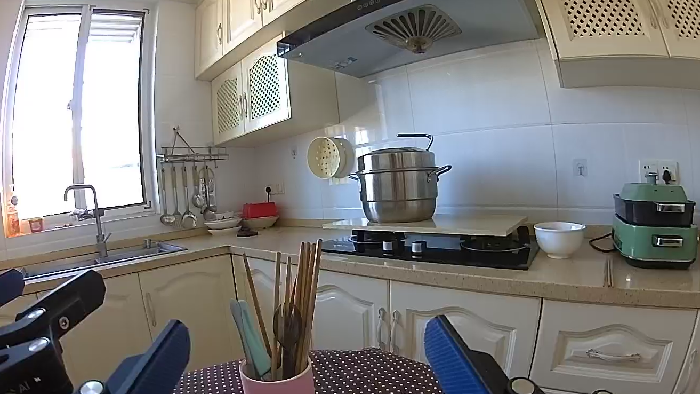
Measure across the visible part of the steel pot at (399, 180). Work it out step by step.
Physical size: about 28.2 cm
Edge pixels: (362, 205), (435, 165)
Size in pixels = sqrt((435 - 362)^2 + (205 - 165)^2) = 83 px
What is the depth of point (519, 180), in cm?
100.8
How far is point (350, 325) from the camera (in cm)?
96.2
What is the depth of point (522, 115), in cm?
95.3
